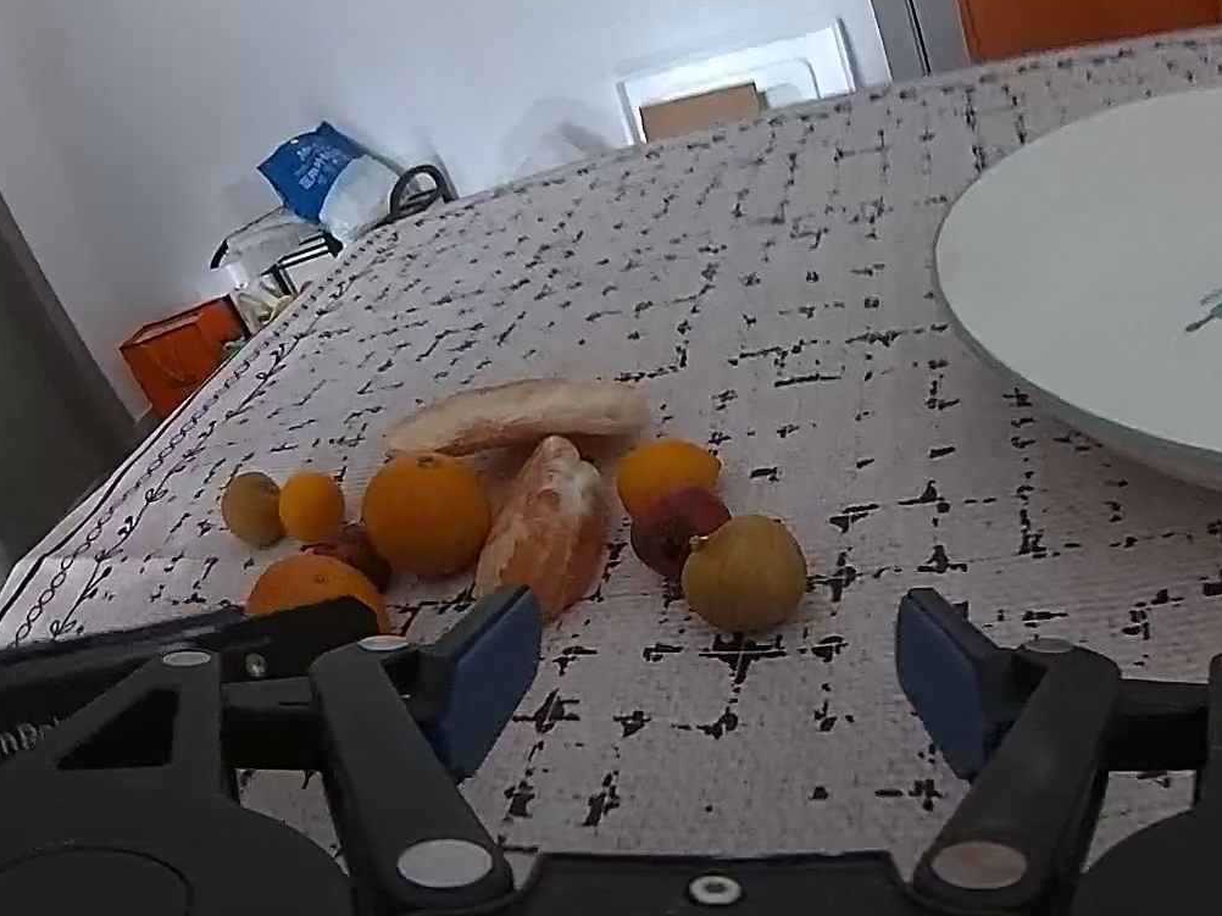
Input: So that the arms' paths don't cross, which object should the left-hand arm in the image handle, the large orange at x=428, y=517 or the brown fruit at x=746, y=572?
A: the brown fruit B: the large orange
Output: B
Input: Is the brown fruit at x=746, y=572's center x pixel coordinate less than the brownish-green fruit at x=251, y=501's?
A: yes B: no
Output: B
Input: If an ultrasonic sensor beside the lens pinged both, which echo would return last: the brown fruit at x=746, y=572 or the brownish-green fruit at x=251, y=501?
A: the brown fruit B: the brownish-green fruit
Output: B
